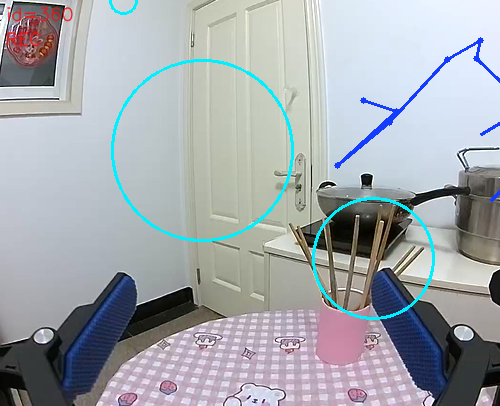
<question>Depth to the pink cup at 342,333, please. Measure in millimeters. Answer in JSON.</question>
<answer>{"result_mm": 404}</answer>
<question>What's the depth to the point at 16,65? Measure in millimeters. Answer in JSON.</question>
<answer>{"result_mm": 1070}</answer>
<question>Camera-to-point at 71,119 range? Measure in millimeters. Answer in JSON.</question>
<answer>{"result_mm": 1307}</answer>
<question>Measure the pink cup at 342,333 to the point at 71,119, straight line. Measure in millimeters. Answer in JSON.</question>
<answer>{"result_mm": 1540}</answer>
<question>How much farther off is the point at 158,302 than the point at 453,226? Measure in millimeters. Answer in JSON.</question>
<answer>{"result_mm": 909}</answer>
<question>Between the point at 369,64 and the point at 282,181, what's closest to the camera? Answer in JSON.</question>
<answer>{"result": "point at 369,64"}</answer>
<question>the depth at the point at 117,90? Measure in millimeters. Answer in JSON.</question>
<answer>{"result_mm": 1479}</answer>
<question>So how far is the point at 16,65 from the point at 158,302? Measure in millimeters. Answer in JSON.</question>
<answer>{"result_mm": 1684}</answer>
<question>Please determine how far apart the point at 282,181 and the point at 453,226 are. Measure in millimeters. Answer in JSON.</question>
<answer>{"result_mm": 794}</answer>
